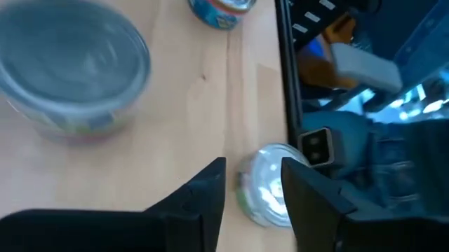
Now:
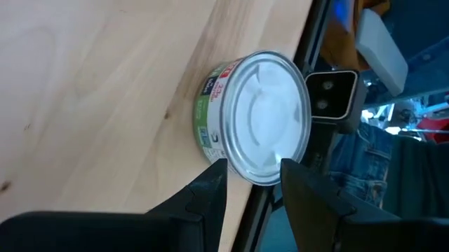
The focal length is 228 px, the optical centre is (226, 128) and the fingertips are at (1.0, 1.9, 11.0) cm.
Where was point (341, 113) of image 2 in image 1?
[327, 160]
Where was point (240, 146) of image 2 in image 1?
[270, 207]
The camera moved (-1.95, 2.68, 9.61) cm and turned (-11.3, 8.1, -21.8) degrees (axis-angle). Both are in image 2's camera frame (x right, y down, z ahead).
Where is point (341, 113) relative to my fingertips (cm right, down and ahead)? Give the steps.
Same point in image 1: (327, 160)
Lens distortion: small
Without the rotation = (327, 160) rotated by (11.3, -8.1, 21.8) degrees = (280, 142)
Disparity in x = 280 - 341 = -61 px
Pixels from centre = 280 - 226 = 54 px
Depth = (focal length * move right - pixels from centre * move ahead) / disparity = (228 * (-1.95) - 54 * 9.61) / (-61) = (-444.6 - 518.94) / (-61) = -963.54 / (-61) = 15.8 cm
Right of the camera = (x - centre x) * depth / focal length = (341 - 226) * 15.8 / 228 = 8.0 cm
Down from the camera = (y - centre y) * depth / focal length = (113 - 128) * 15.8 / 228 = -1.0 cm
Offset = (right, down, depth) - fingertips = (8.0, -1.0, 15.8) - (1.0, 1.9, 11.0) = (7.0, -2.9, 4.8) cm
Would the fingertips close on that exact spot? no
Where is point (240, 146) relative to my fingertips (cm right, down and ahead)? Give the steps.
Same point in image 1: (270, 207)
Lens distortion: small
Without the rotation = (270, 207) rotated by (11.3, -8.1, 21.8) degrees = (214, 164)
Disparity in x = 214 - 240 = -26 px
Pixels from centre = 214 - 226 = -12 px
Depth = (focal length * move right - pixels from centre * move ahead) / disparity = (228 * (-1.95) - (-12) * 9.61) / (-26) = (-444.6 - (-115.32)) / (-26) = -329.28 / (-26) = 12.7 cm
Right of the camera = (x - centre x) * depth / focal length = (240 - 226) * 12.7 / 228 = 0.8 cm
Down from the camera = (y - centre y) * depth / focal length = (146 - 128) * 12.7 / 228 = 1.0 cm
Offset = (right, down, depth) - fingertips = (0.8, 1.0, 12.7) - (1.0, 1.9, 11.0) = (-0.2, -0.9, 1.7) cm
Would the fingertips close on that exact spot? no
